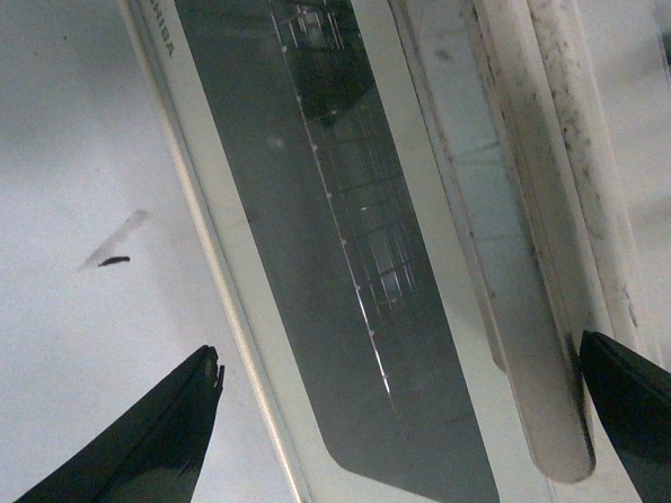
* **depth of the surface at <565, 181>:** 0.098 meters
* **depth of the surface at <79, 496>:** 0.062 meters
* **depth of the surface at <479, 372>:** 0.126 meters
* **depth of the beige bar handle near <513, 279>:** 0.090 meters
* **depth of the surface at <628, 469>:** 0.086 meters
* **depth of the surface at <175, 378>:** 0.087 meters
